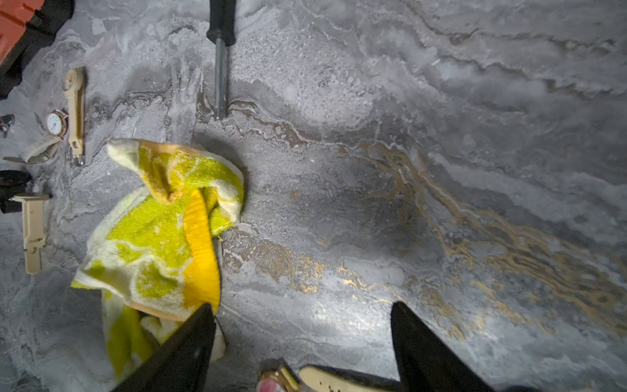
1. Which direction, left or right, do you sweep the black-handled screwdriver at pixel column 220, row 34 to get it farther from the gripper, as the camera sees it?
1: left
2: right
1: left
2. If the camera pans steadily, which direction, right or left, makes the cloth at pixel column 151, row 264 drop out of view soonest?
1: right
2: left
1: right
